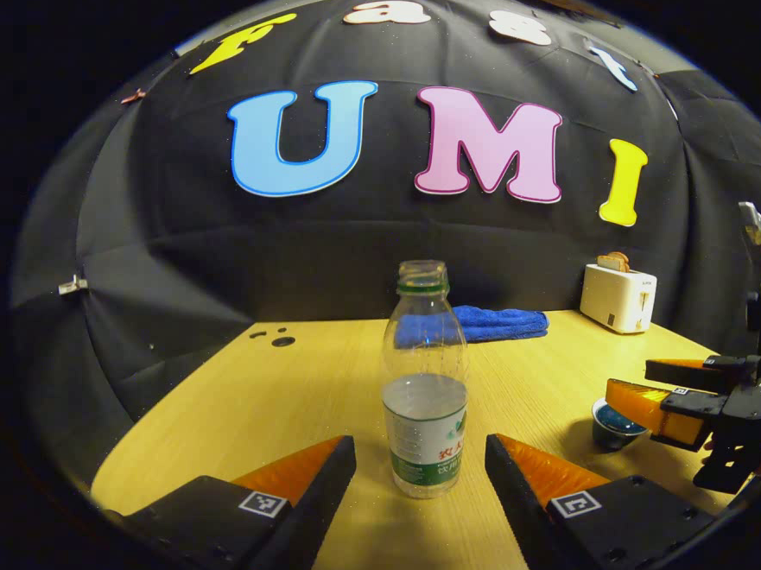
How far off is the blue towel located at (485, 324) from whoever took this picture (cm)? 55.1
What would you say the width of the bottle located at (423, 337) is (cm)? 5.2
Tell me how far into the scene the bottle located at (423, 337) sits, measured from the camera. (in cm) 15.4
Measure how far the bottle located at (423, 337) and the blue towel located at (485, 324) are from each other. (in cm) 42.1
